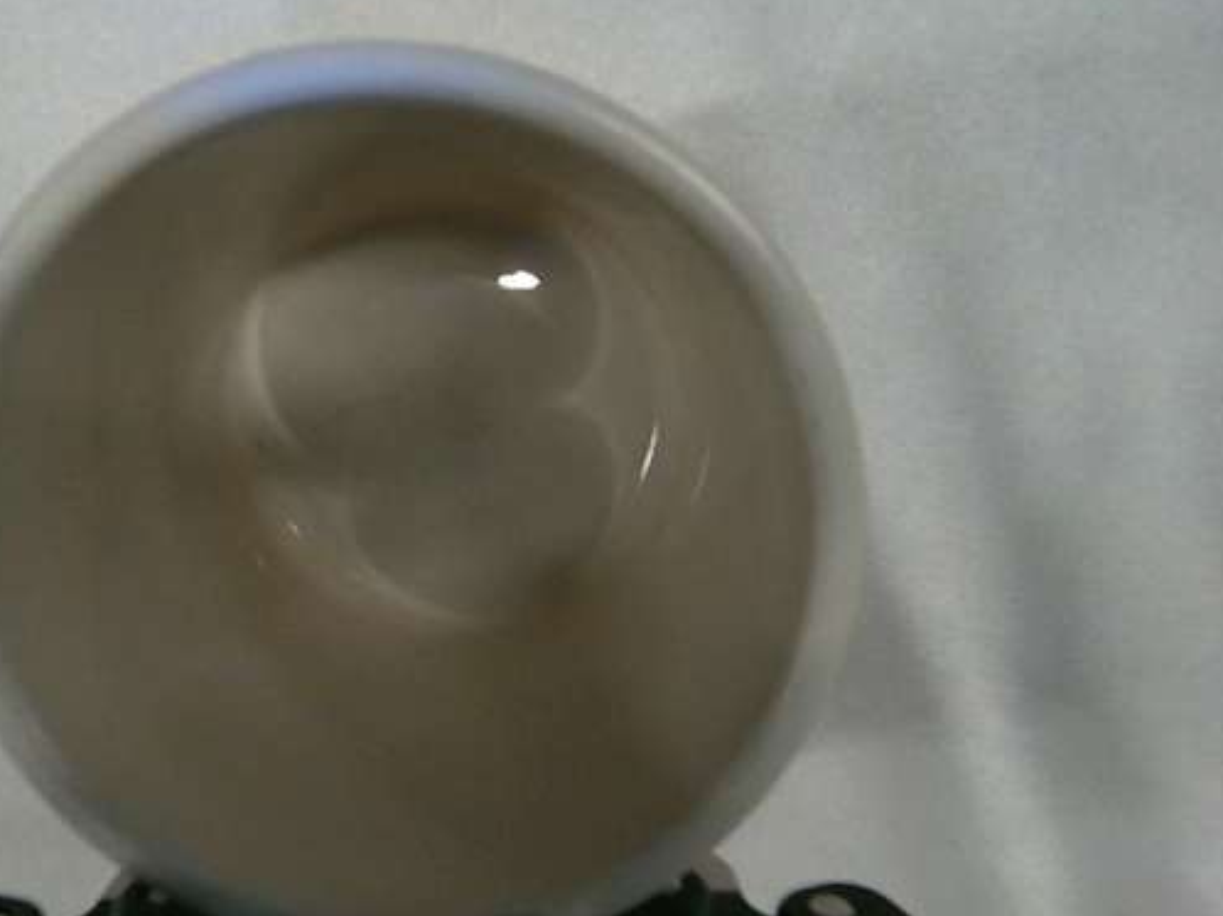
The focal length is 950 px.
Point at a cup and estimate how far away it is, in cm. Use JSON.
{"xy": [399, 507], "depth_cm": 17.7}
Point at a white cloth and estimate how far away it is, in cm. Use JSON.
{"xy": [976, 79], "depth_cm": 17.9}
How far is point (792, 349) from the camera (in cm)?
18.0
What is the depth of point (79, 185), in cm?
10.6
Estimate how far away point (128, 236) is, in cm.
11.7
